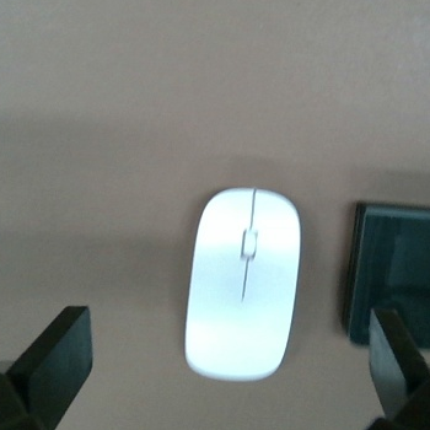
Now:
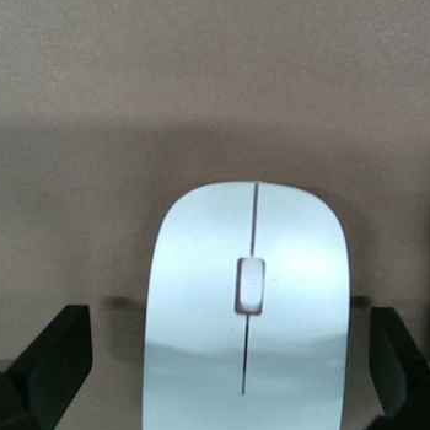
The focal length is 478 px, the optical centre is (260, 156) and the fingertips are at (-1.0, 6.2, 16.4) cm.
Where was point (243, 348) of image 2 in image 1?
[244, 276]
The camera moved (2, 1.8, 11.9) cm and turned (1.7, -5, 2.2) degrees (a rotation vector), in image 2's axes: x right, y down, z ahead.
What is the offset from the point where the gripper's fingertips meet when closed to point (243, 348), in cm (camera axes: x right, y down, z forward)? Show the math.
Same point in image 1: (244, 276)
Lens distortion: small
Corrected for the turn = (244, 276) rotated by (-1.7, 5, -2.2) degrees = (291, 291)
Disparity in y = 291 − 348 = -57 px
Pixels from centre = 291 − 156 = 135 px
Depth = (focal length × move down − pixels from centre × move ahead) / disparity = (478 × 1.8 − 135 × 11.9) / (-57) = (860.4 − 1606.5) / (-57) = -746.1 / (-57) = 13.1 cm
Right of the camera = (x − centre x) × depth / focal length = (243 − 260) × 13.1 / 478 = -0.5 cm
Down from the camera = (y − centre y) × depth / focal length = (348 − 156) × 13.1 / 478 = 5.3 cm
From the fingertips = (right, down, depth) − fingertips = (-0.5, 5.3, 13.1) − (-1.0, 6.2, 16.4) = (0.5, -0.9, -3.3) cm
Would the fingertips close on that exact spot? maybe
